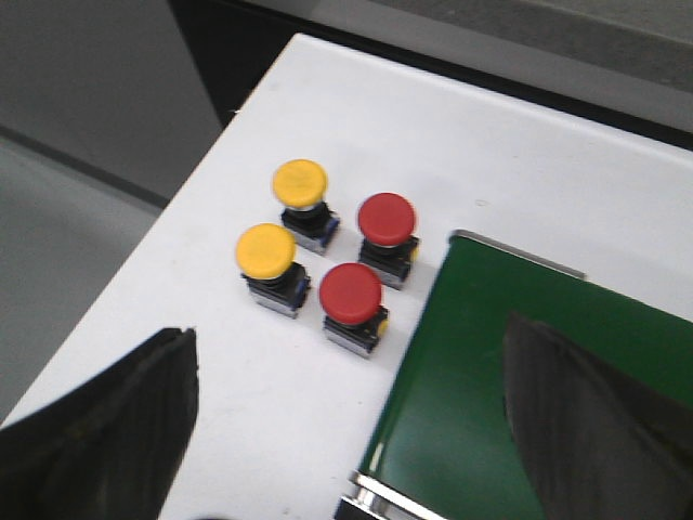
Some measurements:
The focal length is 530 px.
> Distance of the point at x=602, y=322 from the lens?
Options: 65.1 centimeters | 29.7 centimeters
29.7 centimeters
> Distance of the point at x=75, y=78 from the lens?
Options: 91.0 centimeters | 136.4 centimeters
91.0 centimeters
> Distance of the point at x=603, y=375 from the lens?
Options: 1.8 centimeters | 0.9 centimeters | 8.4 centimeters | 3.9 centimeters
8.4 centimeters
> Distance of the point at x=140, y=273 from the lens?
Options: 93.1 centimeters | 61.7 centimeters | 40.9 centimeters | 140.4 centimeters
40.9 centimeters
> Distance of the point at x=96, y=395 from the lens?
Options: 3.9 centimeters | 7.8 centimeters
7.8 centimeters
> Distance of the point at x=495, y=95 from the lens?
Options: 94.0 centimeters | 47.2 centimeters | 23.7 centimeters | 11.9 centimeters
47.2 centimeters
